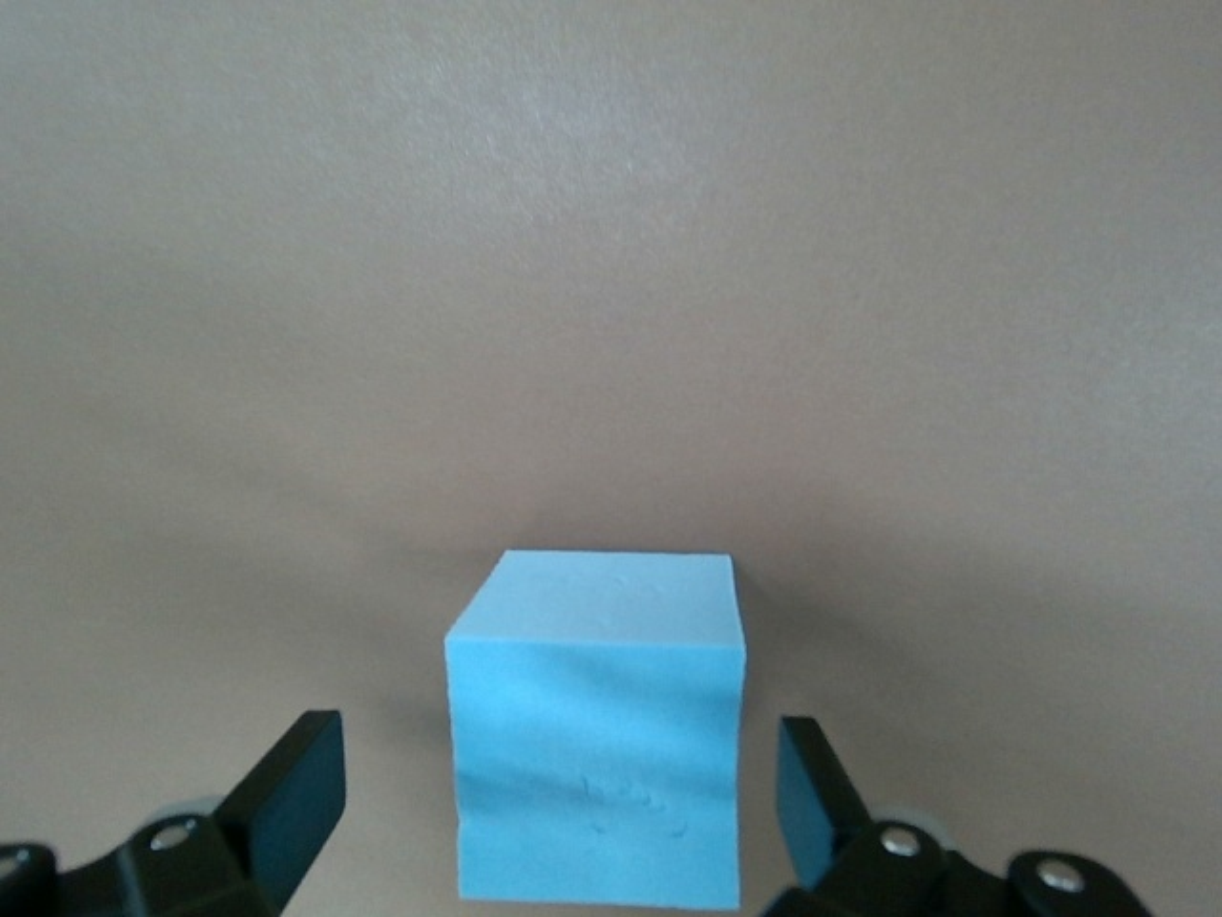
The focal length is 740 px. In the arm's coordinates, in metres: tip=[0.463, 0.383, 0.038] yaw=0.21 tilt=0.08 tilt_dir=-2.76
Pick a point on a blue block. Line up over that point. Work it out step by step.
Blue block: pixel (596, 667)
Going straight down, the gripper lands at: (567, 730)
Offset right in the image: about 0.009 m
Offset up in the image: about 0.025 m
Image right, in the arm's axes = (cos(yaw), sin(yaw)) = (cos(0.21), sin(0.21)) = (0.978, 0.208)
Image up, in the arm's axes = (-sin(yaw), cos(yaw)) = (-0.208, 0.978)
Move = offset right * image right + offset up * image up = 0.009 * (0.978, 0.208) + 0.025 * (-0.208, 0.978) = (0.004, 0.026) m
Goal = tip + move = (0.463, 0.383) + (0.004, 0.026) = (0.467, 0.409) m
Distance to move = sqrt(0.004^2 + 0.026^2) = 0.026 m
Lined up before moving (within 0.02 m)? 0.026 >= 0.02, so no
